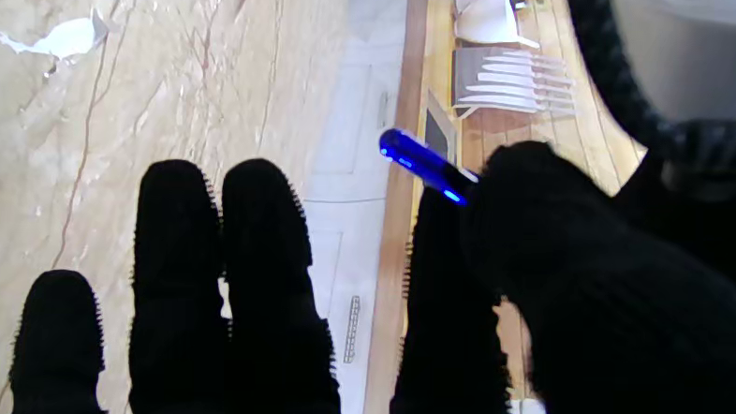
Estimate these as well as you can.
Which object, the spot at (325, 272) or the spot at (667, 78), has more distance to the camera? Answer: spot at (325, 272)
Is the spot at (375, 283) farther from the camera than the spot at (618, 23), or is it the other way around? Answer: spot at (375, 283)
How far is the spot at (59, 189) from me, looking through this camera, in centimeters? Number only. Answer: 19.0
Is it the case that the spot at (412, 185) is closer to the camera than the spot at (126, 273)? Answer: No.
